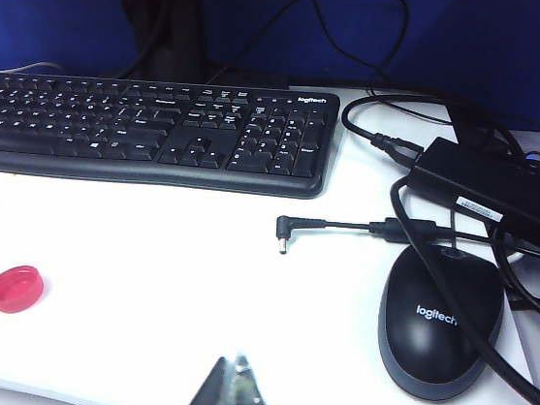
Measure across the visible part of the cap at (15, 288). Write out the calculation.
Real size ≈ 3.0 cm
Endpoints: (6, 270), (25, 309)
Size in the image = sqrt((25 - 6)^2 + (309 - 270)^2) = 43 px
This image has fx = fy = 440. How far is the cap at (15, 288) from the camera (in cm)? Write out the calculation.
Depth = focal length * real size / size in the image = 440 * 3.0 / 43 = 30.7 cm
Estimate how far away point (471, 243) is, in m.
0.332
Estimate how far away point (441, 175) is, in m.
0.358
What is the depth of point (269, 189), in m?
0.380
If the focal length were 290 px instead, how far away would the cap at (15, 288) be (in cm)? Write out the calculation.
Depth = focal length * real size / size in the image = 290 * 3.0 / 43 = 20.2 cm
